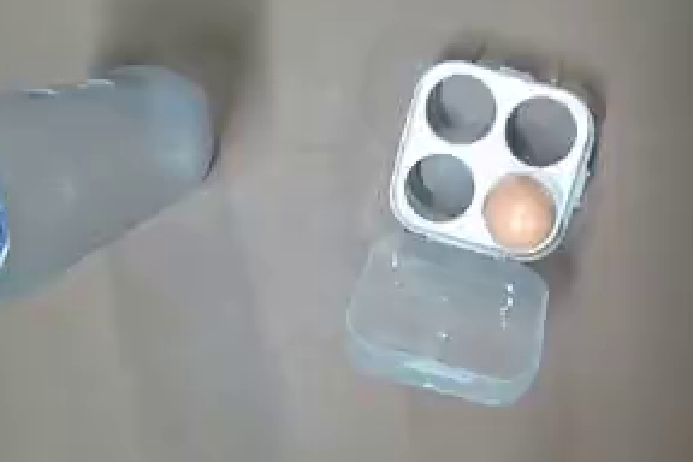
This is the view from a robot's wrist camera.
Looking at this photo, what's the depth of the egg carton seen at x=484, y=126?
From where the picture was taken, the egg carton seen at x=484, y=126 is about 21.1 inches away.
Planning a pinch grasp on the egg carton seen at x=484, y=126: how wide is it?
A grasp on the egg carton seen at x=484, y=126 requires a jaw opening of about 4.1 inches.
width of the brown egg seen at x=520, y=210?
The physical width of the brown egg seen at x=520, y=210 comes out to 1.5 inches.
